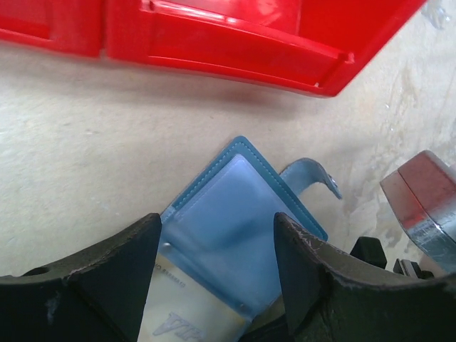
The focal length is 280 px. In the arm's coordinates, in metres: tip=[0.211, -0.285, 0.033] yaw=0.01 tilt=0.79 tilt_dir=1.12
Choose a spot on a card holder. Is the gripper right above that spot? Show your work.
Card holder: pixel (228, 206)
Spot straight below the gripper: (206, 212)
Gap right in the picture ≈ 0.014 m
Gap up in the picture ≈ 0.002 m
Picture right, in the arm's axes = (cos(yaw), sin(yaw)) = (cos(0.01), sin(0.01)) = (1.000, 0.010)
Picture up, in the arm's axes = (-sin(yaw), cos(yaw)) = (-0.010, 1.000)
Move = gap right × picture right + gap up × picture up = 0.014 × (1.000, 0.010) + 0.002 × (-0.010, 1.000) = (0.014, 0.002) m
Goal = tip + move = (0.211, -0.285) + (0.014, 0.002) = (0.225, -0.283) m
Distance to move = √(0.014² + 0.002²) = 0.014 m
Lined up (within 0.02 m)? 0.014 < 0.02, so yes
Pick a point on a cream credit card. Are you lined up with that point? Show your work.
Cream credit card: pixel (192, 310)
Spot straight below the gripper: (206, 212)
Gap right in the picture ≈ -0.008 m
Gap up in the picture ≈ -0.065 m
Picture right, in the arm's axes = (cos(yaw), sin(yaw)) = (cos(0.01), sin(0.01)) = (1.000, 0.010)
Picture up, in the arm's axes = (-sin(yaw), cos(yaw)) = (-0.010, 1.000)
Move = gap right × picture right + gap up × picture up = -0.008 × (1.000, 0.010) + (-0.065) × (-0.010, 1.000) = (-0.007, -0.065) m
Goal = tip + move = (0.211, -0.285) + (-0.007, -0.065) = (0.204, -0.350) m
Distance to move = √((-0.007)² + (-0.065)²) = 0.065 m
Lined up (within 0.02 m)? 0.065 ≥ 0.02, so no
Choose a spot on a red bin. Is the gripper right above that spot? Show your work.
Red bin: pixel (235, 43)
Spot straight below the gripper: (206, 212)
Gap right in the picture ≈ 0.000 m
Gap up in the picture ≈ 0.083 m
Picture right, in the arm's axes = (cos(yaw), sin(yaw)) = (cos(0.01), sin(0.01)) = (1.000, 0.010)
Picture up, in the arm's axes = (-sin(yaw), cos(yaw)) = (-0.010, 1.000)
Move = gap right × picture right + gap up × picture up = 0.000 × (1.000, 0.010) + 0.083 × (-0.010, 1.000) = (-0.001, 0.083) m
Goal = tip + move = (0.211, -0.285) + (-0.001, 0.083) = (0.210, -0.202) m
Distance to move = √((-0.001)² + 0.083²) = 0.083 m
Lined up (within 0.02 m)? 0.083 ≥ 0.02, so no
